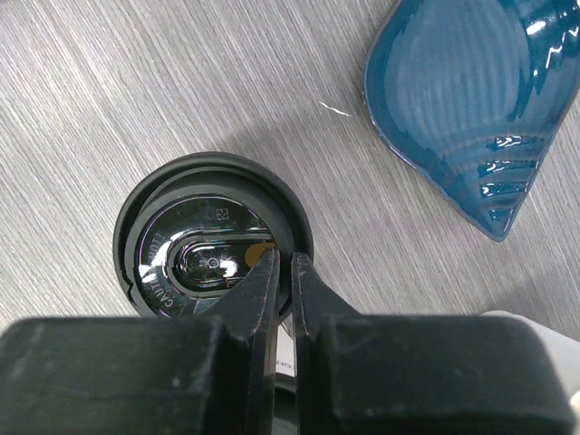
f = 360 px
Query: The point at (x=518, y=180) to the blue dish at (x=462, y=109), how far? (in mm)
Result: 67 millimetres.
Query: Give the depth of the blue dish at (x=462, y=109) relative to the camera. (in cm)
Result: 26.0 centimetres.
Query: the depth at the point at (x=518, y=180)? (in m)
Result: 0.258 metres.
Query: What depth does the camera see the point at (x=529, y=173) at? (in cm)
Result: 25.6 centimetres.
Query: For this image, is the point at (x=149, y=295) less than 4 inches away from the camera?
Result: No.
